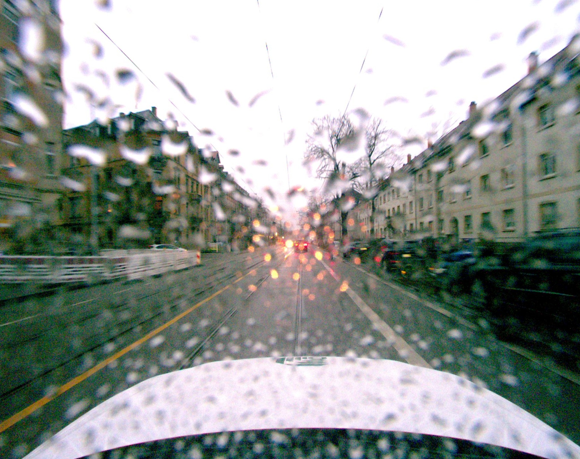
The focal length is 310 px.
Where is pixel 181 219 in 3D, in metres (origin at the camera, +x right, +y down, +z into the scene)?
(-15.27, -1.32, 44.31)

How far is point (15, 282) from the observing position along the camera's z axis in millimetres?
11234

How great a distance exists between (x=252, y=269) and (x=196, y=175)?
125 feet

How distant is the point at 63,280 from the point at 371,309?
11298 millimetres

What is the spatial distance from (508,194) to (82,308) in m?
26.3

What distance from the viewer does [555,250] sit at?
5.16 m

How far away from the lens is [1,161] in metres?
18.2

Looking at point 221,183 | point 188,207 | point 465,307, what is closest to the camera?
point 465,307

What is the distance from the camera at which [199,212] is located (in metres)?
52.9

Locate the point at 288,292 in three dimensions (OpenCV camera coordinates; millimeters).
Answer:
(-21, 1869, 9357)

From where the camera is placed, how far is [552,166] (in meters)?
18.4

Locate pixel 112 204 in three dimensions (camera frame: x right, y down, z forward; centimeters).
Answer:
(-738, -101, 1321)

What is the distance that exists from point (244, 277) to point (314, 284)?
3934mm

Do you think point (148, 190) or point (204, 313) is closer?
point (204, 313)

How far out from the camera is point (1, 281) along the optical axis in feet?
36.6

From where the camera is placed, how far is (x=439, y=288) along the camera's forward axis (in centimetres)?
915

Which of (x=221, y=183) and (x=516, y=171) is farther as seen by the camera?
(x=221, y=183)

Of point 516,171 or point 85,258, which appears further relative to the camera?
point 516,171

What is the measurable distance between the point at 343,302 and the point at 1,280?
1198cm

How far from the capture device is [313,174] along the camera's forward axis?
3371 cm

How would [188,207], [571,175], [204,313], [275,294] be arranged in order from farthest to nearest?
[188,207], [571,175], [275,294], [204,313]

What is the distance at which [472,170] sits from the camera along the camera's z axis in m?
26.9

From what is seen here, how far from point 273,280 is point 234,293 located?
3.04 meters
